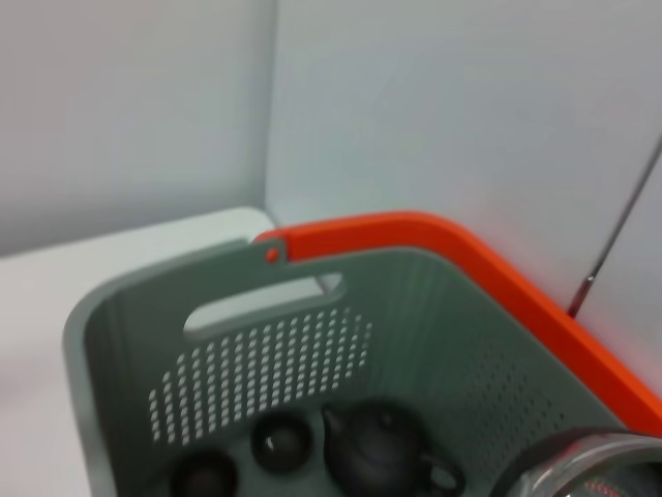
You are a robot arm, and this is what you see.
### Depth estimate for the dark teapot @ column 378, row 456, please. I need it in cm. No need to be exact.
It's roughly 44 centimeters from the lens.

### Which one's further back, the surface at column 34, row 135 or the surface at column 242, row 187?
It would be the surface at column 242, row 187.

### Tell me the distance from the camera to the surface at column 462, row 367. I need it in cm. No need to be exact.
Depth: 45 centimeters.

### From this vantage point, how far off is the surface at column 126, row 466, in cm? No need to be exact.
41 centimeters from the camera.

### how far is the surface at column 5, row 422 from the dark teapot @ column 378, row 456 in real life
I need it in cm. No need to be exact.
Best guess: 29 centimeters.

